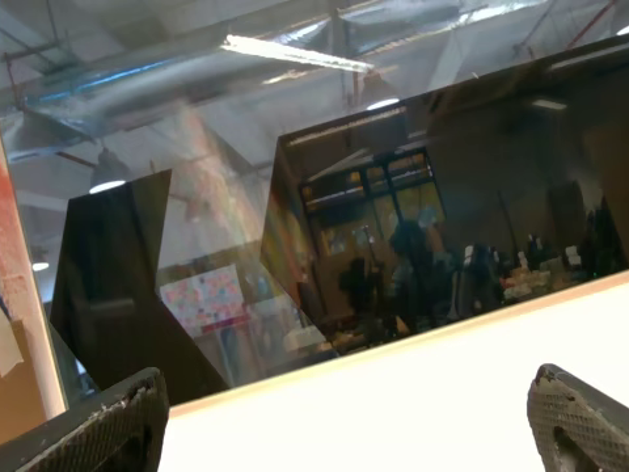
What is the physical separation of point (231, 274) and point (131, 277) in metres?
0.182

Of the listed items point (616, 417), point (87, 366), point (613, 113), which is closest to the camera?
point (616, 417)

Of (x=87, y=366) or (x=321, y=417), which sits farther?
(x=87, y=366)

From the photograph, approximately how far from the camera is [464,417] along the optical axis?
697mm

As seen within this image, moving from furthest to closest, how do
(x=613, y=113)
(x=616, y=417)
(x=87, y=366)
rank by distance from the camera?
(x=87, y=366)
(x=613, y=113)
(x=616, y=417)

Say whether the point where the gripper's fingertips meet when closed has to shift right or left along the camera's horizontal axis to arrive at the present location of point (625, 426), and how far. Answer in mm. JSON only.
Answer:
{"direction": "right", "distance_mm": 41}

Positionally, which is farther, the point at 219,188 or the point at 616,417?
the point at 219,188

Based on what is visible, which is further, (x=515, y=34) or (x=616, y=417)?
(x=515, y=34)

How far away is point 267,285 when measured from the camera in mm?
761

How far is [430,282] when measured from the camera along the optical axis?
2.409 ft

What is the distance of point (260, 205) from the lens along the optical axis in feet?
2.498

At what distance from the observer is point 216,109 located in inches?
30.21

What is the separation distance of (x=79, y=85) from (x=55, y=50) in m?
0.077

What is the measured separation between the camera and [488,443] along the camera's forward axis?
2.260ft

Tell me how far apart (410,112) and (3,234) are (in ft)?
2.459

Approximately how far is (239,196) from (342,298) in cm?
25.7

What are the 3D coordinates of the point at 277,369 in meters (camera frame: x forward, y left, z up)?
(0.761, 0.065, -0.236)

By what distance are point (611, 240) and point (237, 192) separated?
66.2cm

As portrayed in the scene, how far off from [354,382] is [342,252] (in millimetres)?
223

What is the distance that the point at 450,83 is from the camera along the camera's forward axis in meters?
0.726

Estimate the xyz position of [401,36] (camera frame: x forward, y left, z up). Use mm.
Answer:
(732, -153, 349)

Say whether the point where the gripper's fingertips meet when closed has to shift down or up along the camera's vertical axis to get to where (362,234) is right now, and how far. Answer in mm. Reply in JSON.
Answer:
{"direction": "up", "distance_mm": 37}

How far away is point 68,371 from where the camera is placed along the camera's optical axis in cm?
80.1

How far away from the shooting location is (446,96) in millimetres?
728

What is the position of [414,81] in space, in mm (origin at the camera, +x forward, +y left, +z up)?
(732, -176, 269)

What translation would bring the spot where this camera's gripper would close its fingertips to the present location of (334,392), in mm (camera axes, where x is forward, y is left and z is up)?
(632, -30, -234)

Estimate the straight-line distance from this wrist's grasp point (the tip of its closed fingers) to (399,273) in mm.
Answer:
661
